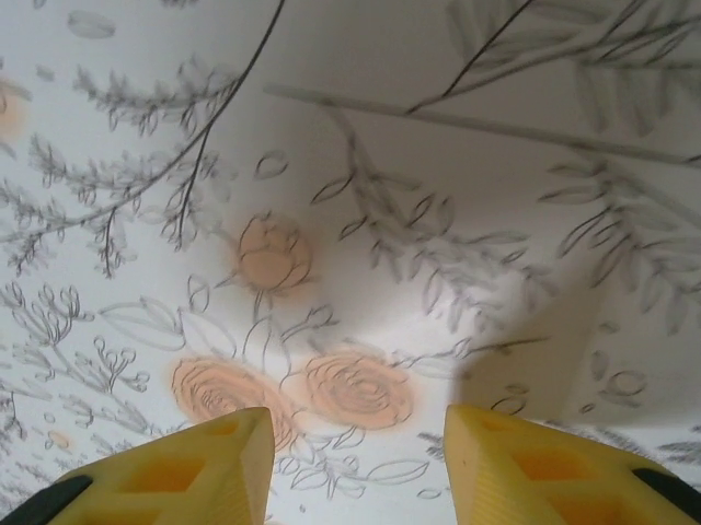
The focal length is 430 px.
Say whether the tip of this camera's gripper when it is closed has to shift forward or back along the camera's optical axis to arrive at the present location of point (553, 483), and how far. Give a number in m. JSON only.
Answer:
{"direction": "back", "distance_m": 0.034}

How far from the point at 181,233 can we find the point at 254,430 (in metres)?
0.044

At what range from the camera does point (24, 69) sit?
0.083m

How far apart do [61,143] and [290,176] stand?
5.2 centimetres

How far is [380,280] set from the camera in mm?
85

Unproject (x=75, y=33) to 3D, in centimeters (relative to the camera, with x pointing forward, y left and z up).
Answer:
(7.6, 5.0, 4.1)

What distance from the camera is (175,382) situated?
123mm

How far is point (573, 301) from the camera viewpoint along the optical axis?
7.5cm

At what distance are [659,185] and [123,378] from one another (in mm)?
143

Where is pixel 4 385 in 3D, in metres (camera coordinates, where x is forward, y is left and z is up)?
(0.155, 0.128, -0.045)

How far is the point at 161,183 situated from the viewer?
87mm

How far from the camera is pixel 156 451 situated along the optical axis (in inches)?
2.80

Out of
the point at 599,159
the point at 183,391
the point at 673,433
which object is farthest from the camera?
the point at 183,391

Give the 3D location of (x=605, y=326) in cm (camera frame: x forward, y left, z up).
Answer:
(7.6, -4.5, -1.2)

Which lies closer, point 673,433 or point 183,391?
point 673,433

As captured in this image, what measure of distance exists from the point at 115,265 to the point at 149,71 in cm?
5.0

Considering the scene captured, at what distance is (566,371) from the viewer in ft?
0.274

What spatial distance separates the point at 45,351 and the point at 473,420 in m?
0.133

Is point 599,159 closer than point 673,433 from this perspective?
Yes

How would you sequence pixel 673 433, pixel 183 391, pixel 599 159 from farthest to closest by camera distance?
pixel 183 391, pixel 673 433, pixel 599 159

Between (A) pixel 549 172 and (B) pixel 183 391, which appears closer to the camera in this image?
(A) pixel 549 172

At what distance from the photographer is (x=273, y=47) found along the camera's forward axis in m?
0.067

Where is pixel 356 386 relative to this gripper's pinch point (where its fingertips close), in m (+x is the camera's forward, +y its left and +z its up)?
(0.009, 0.001, 0.006)

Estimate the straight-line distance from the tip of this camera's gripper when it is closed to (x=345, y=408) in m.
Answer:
0.015

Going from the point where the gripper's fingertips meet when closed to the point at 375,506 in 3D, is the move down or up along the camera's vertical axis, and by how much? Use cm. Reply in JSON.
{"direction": "down", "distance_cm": 3.8}

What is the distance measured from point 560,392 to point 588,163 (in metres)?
0.048

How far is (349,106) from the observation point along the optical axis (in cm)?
6.9
